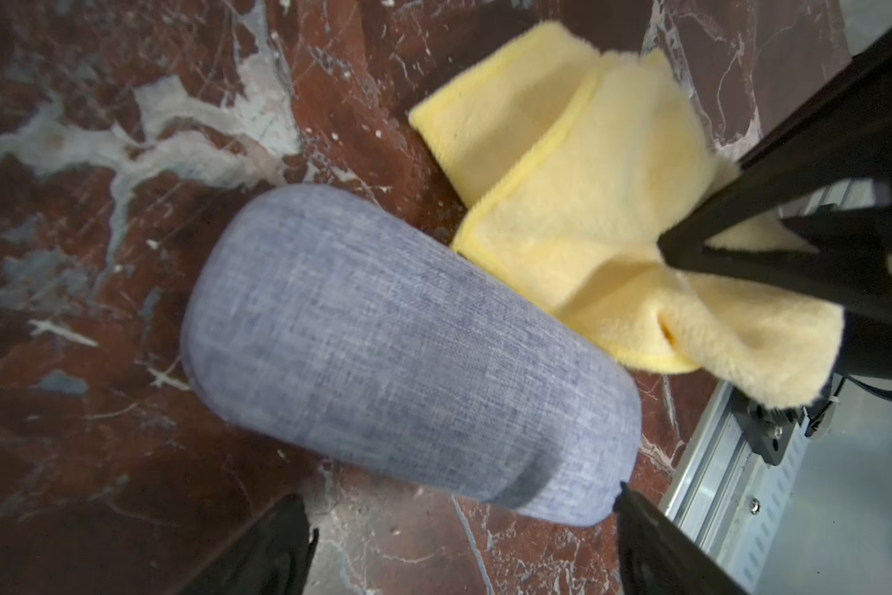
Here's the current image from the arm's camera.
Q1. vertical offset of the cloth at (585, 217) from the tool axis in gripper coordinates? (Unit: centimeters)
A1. Up: 6.1 cm

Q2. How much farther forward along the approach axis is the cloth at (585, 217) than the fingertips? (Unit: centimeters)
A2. About 5.7 cm

